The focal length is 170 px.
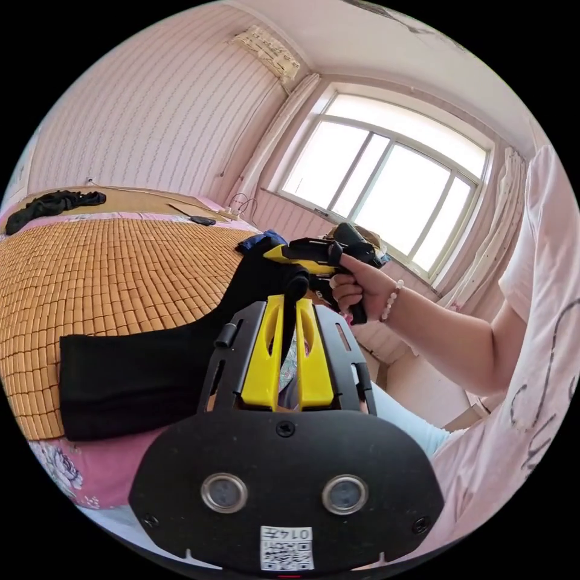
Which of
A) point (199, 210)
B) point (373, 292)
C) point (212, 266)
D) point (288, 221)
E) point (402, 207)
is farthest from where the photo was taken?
point (288, 221)

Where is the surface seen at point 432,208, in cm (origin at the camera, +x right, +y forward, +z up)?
(153.4, 131.2, 95.6)

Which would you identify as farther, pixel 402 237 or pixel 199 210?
pixel 402 237

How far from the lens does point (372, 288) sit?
0.757 ft

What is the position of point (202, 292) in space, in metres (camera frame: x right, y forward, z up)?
(-0.269, 0.474, 0.012)

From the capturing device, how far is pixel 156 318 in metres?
0.317

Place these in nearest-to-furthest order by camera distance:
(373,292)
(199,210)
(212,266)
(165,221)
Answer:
(373,292) → (212,266) → (165,221) → (199,210)

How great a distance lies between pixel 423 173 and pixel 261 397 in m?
2.377

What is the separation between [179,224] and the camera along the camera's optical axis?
2.700 feet

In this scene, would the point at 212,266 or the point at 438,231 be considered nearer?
the point at 212,266

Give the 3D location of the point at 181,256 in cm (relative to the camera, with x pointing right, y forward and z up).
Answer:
(-42.9, 57.2, 15.5)

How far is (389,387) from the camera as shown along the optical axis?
1.367 metres

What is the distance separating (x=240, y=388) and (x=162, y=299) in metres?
0.441

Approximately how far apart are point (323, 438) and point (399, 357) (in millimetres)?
2122

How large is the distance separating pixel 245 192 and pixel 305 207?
90.3 centimetres

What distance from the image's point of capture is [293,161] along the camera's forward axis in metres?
1.950

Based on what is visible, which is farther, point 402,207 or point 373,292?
point 402,207

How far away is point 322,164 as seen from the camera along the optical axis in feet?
5.974

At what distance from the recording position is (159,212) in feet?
2.767

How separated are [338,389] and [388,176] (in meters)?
2.273

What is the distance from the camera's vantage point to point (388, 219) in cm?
161.7

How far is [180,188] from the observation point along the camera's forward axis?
1.562 meters

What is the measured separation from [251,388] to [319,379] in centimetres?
3.0
